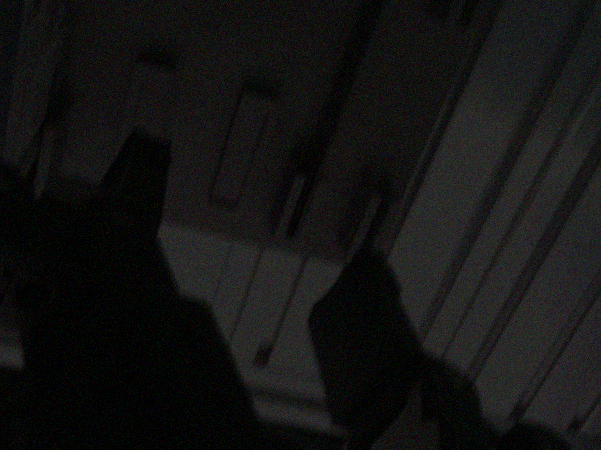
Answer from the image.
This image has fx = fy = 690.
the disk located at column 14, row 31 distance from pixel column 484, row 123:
22.8 centimetres
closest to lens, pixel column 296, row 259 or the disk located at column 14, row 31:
The disk located at column 14, row 31
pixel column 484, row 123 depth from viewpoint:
33.9 centimetres
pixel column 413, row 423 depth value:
11.3 centimetres
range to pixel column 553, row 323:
39.4 centimetres
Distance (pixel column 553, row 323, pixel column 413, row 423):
30.6 centimetres
